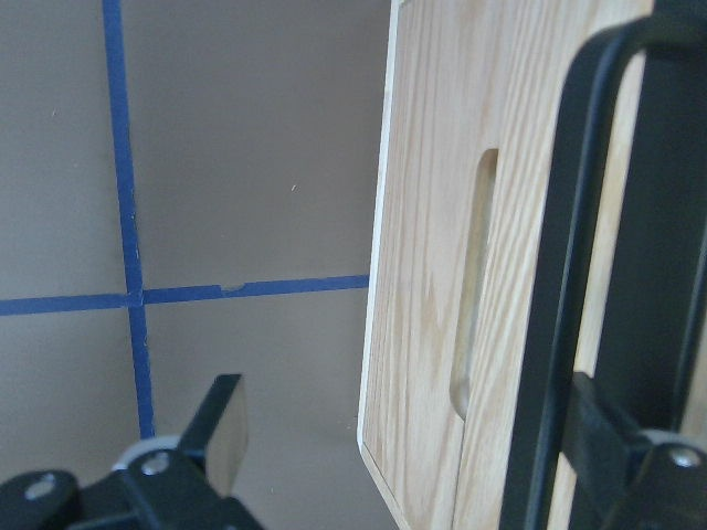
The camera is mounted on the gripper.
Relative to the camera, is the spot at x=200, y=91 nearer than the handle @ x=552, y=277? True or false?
false
